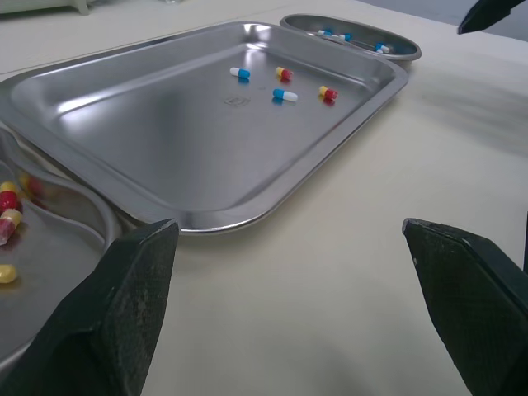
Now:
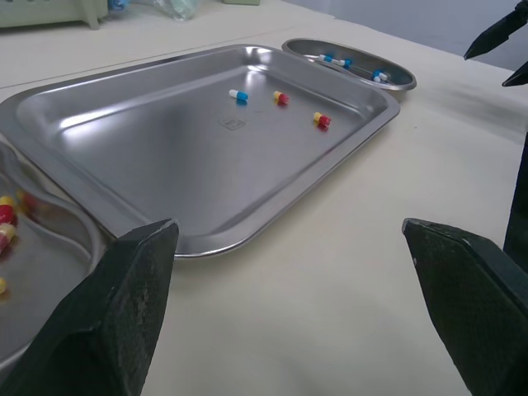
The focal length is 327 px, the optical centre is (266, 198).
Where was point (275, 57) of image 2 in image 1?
[275, 33]
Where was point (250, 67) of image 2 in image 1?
[249, 45]
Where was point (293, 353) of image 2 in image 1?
[324, 327]
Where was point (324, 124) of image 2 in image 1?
[331, 97]
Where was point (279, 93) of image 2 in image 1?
[281, 69]
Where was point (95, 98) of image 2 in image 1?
[92, 81]
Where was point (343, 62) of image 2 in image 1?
[343, 36]
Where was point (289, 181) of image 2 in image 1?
[300, 155]
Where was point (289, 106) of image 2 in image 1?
[292, 81]
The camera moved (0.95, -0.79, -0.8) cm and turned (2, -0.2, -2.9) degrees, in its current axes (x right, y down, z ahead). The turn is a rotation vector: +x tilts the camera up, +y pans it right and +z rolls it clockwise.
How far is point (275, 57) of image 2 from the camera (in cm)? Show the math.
In image 1: (275, 33)
Lens distortion: small
Without the rotation = (275, 33) rotated by (-2, 0.2, 2.9) degrees = (284, 48)
Shift in x = 284 - 275 = 9 px, too small to triangulate
Depth by eye ≈ 38.9 cm
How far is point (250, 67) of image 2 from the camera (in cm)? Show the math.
In image 1: (249, 45)
Lens distortion: small
Without the rotation = (249, 45) rotated by (-2, 0.2, 2.9) degrees = (258, 58)
Shift in y = 58 - 67 = -9 px, too small to triangulate
Depth by eye ≈ 38.9 cm
